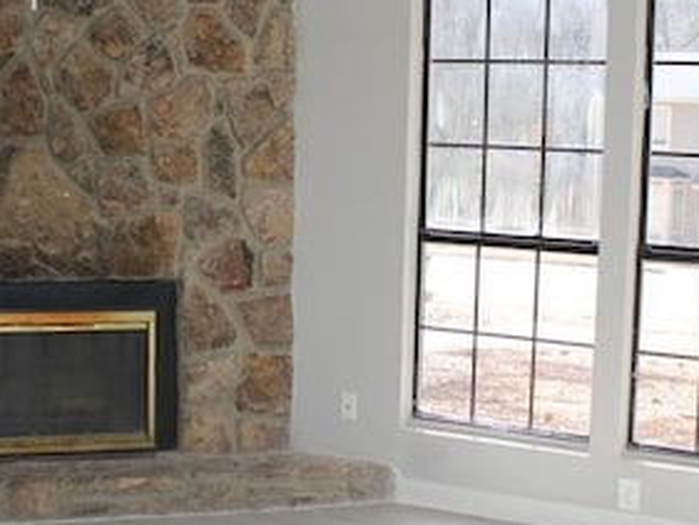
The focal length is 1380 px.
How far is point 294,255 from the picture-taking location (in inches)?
219

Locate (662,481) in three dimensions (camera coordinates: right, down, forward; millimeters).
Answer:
(1137, 796, 5055)

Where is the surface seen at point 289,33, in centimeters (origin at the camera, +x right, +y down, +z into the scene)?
(-24, -90, 542)

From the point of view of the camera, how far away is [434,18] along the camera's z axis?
211 inches

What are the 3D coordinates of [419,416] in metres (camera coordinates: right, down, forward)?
(0.28, 0.62, 5.57)

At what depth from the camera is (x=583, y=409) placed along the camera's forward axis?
17.3ft

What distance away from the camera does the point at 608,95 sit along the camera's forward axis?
500cm

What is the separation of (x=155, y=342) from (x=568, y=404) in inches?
64.0

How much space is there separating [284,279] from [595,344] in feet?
4.16

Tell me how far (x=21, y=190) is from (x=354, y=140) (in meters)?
1.32

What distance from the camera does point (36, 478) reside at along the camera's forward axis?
519 cm

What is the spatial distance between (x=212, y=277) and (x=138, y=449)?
0.74 meters

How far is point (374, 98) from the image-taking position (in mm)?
5375

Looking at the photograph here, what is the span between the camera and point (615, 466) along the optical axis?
16.8 ft

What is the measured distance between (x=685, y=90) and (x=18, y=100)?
2508 mm

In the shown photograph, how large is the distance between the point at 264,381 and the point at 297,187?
0.80 metres

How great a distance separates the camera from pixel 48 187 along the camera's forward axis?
535 cm

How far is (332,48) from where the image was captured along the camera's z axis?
17.8ft
